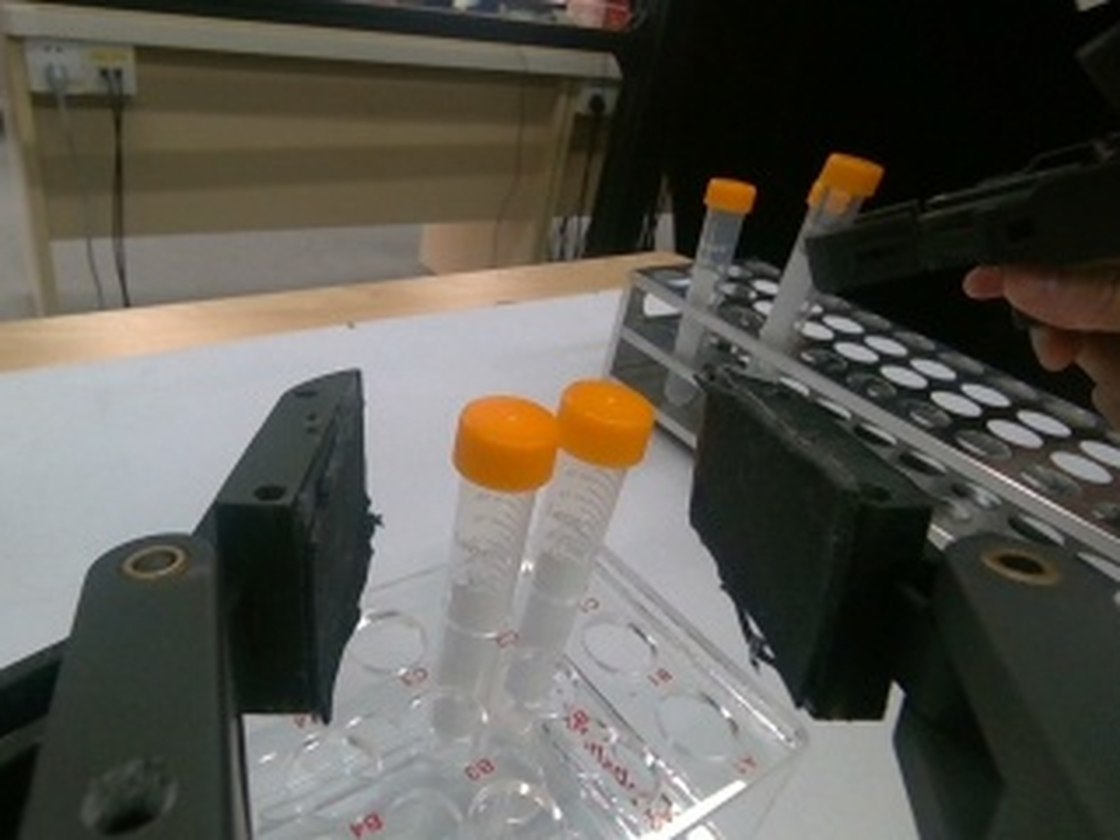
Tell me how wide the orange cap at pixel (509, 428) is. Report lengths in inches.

0.7 inches

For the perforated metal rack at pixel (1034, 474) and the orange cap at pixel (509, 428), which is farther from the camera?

the perforated metal rack

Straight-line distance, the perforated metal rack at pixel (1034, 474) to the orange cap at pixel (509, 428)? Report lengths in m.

0.221 metres

